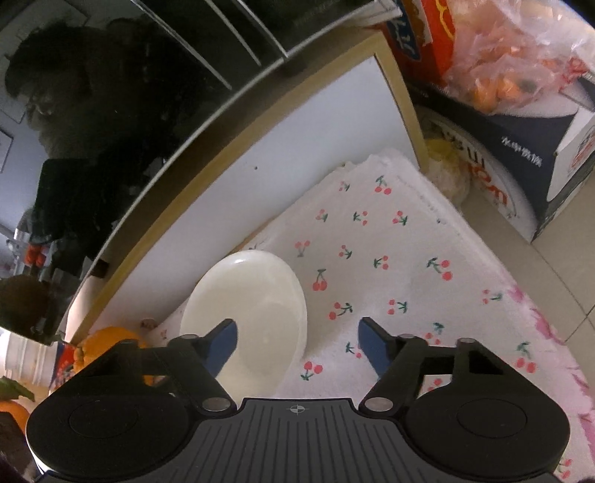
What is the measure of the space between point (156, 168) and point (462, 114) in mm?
390

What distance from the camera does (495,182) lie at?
35.8 cm

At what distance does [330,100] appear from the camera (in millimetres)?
206

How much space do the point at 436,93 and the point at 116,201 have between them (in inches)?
17.09

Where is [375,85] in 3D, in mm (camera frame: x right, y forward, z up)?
(69, 206, 153)

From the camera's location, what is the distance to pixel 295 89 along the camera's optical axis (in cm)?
19.0

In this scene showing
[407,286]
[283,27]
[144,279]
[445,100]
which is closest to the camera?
[283,27]

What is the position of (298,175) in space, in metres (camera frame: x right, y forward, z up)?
(0.000, 0.248, 0.076)

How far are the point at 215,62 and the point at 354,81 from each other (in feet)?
0.422

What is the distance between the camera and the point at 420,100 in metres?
0.393

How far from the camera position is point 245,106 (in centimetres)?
21.0

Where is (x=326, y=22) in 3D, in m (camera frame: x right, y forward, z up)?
(0.016, 0.119, 0.138)

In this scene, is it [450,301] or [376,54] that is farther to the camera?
[376,54]

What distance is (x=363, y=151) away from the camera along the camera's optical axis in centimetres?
25.5

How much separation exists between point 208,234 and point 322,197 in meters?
0.114

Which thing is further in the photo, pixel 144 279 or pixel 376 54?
pixel 144 279

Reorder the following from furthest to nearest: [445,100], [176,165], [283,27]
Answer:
1. [445,100]
2. [176,165]
3. [283,27]

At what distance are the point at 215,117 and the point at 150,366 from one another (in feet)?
0.454

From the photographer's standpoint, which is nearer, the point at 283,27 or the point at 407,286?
the point at 283,27

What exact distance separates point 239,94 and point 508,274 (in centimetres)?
19.9

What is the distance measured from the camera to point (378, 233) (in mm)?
193

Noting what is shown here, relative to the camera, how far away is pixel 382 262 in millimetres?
184

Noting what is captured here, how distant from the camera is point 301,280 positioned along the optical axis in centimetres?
21.8
